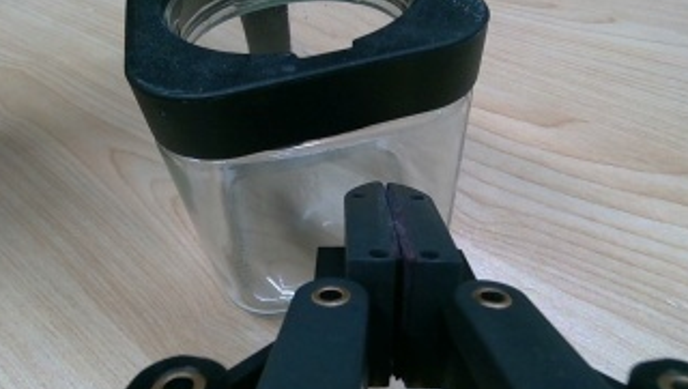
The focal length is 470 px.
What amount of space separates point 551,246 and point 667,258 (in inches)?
1.39

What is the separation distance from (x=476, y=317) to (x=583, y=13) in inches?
10.00

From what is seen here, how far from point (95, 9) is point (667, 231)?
337 millimetres

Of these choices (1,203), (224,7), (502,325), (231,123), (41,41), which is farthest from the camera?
(41,41)

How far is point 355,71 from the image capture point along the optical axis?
3.61 inches

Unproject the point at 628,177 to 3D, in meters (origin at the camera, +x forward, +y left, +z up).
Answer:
(0.172, -0.106, 0.006)

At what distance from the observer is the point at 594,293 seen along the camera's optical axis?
5.51 inches

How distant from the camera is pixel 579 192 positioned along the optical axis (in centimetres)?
16.9

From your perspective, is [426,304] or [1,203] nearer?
[426,304]

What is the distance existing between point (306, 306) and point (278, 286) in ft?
0.237

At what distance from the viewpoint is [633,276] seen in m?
0.143

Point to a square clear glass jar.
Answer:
(321, 215)

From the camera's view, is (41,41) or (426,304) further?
(41,41)

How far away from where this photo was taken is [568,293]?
0.140 meters

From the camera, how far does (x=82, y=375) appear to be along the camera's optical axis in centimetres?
13.1

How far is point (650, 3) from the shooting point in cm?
26.5

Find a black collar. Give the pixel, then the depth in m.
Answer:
[306, 78], 0.091 m

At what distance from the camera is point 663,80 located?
0.699 feet

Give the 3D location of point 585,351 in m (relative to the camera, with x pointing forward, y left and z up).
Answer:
(0.128, -0.067, -0.044)
